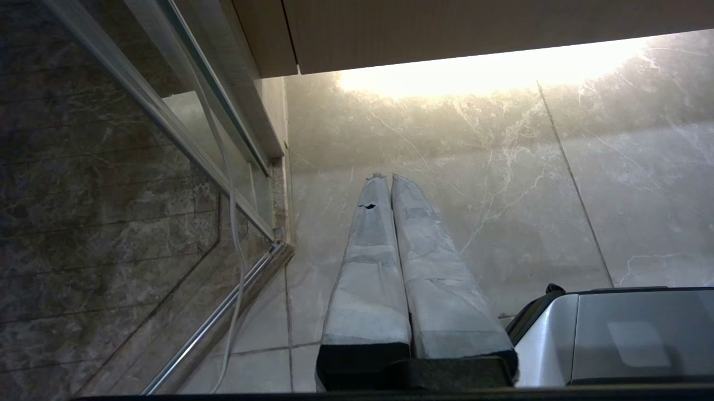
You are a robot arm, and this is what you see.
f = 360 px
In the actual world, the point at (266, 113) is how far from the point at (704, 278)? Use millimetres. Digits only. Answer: 805
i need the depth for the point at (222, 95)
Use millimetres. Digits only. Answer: 449
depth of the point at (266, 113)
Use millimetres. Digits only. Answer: 561
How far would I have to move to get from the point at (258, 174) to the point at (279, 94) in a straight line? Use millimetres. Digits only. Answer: 191
